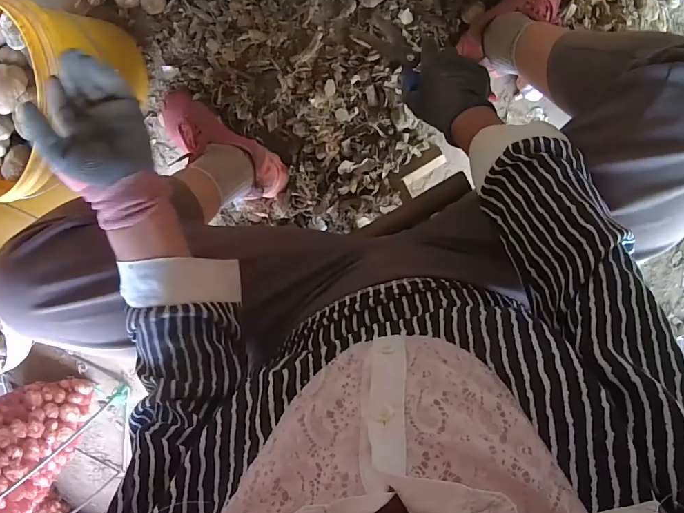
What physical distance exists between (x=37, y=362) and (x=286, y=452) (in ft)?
3.745

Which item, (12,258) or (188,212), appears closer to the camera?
(12,258)

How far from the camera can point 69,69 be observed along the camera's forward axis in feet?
0.986

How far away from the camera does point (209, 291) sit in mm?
376

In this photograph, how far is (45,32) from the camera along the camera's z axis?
35.4cm

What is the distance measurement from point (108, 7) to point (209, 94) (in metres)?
0.271

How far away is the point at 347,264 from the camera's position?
45.8 cm

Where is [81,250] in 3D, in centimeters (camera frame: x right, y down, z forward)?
(-25.8, 0.0, 36.7)

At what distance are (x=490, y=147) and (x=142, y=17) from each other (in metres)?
0.624

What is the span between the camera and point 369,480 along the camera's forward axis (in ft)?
0.690

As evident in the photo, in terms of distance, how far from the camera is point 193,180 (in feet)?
1.860

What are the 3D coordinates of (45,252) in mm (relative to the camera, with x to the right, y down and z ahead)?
(-292, 5, 349)

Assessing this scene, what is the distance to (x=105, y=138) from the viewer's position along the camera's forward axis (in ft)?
1.036

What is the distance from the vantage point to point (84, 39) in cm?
43.9

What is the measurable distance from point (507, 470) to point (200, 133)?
604 mm

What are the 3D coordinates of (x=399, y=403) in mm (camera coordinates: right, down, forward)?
(40, 94, 260)

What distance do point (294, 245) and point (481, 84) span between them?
298 millimetres

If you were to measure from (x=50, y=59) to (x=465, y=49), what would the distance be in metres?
0.582

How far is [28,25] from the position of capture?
33.7cm
